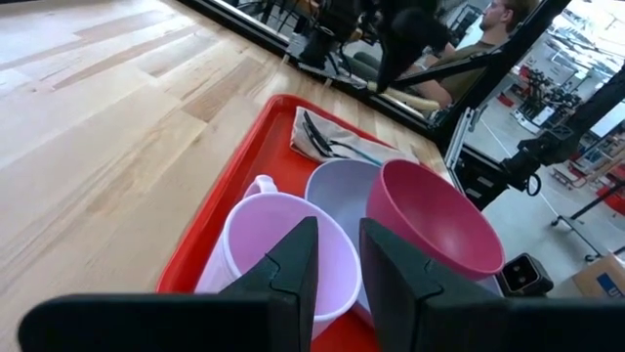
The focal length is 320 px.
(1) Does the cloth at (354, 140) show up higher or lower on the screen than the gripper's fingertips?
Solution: higher
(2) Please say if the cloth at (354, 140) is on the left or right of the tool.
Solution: right
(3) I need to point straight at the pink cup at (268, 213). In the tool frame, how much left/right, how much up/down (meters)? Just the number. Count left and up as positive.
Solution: 0.041, -0.039
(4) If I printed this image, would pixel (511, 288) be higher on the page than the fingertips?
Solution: no
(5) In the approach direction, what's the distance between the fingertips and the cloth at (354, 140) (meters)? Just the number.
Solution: 0.416
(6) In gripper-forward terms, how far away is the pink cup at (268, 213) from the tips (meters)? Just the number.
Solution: 0.094
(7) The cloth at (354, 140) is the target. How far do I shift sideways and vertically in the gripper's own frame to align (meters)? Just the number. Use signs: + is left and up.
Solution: -0.055, -0.064
